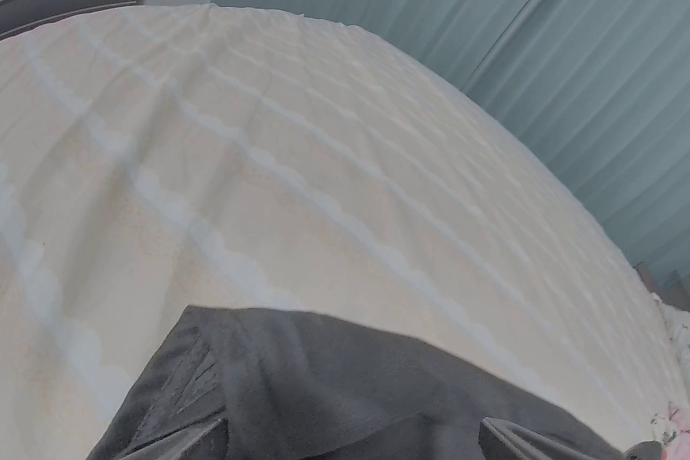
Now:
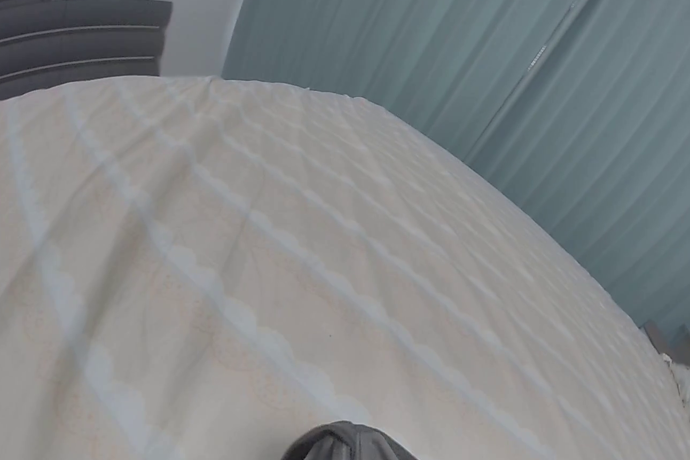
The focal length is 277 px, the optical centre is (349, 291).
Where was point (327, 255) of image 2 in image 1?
[329, 131]
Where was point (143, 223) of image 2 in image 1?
[173, 102]
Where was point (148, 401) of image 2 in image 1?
[188, 205]
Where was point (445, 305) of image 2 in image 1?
[434, 180]
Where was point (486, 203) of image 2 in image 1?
[480, 124]
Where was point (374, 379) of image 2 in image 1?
[372, 212]
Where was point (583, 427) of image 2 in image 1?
[566, 306]
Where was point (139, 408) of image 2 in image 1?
[181, 209]
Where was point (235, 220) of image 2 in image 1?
[250, 103]
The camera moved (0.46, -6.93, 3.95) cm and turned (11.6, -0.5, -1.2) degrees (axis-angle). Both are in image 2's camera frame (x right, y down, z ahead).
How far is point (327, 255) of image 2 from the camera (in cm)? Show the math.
Same point in image 1: (329, 131)
Lens distortion: too large to triangulate
Depth by eye ≈ 22.0 cm
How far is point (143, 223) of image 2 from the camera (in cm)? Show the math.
Same point in image 1: (173, 102)
Lens distortion: too large to triangulate
Depth by eye ≈ 15.8 cm
